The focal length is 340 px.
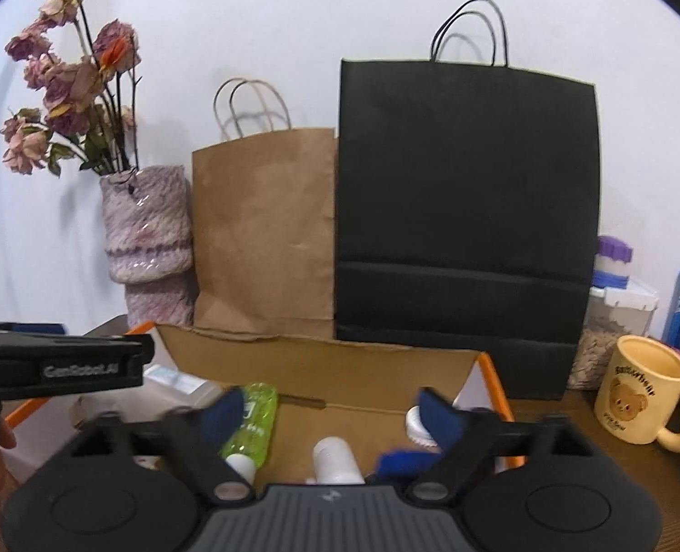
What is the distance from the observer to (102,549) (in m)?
0.028

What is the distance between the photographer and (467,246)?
0.290 meters

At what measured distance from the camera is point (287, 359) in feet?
0.983

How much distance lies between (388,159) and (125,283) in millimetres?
355

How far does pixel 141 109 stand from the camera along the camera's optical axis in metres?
0.449

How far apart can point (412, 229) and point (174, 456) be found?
0.890ft

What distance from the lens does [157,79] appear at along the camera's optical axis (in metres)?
0.428

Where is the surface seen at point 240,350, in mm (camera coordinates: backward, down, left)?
(-309, 71, 95)

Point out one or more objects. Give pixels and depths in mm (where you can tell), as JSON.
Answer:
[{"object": "white cap", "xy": [416, 427]}, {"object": "green bottle", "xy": [252, 425], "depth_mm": 230}, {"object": "white bottle", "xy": [337, 461], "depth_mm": 106}, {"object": "bear mug", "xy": [641, 393]}]

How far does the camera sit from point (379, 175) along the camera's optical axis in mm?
295

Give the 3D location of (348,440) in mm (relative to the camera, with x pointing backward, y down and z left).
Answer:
(-256, 135, -7)

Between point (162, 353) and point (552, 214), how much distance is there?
1.348 feet

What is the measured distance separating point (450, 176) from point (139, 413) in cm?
32.7

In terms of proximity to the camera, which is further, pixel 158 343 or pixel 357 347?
pixel 158 343

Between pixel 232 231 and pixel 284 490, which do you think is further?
pixel 232 231

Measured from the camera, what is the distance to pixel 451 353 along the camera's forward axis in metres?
0.263

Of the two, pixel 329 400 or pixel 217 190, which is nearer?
pixel 329 400

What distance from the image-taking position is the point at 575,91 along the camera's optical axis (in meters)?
0.223
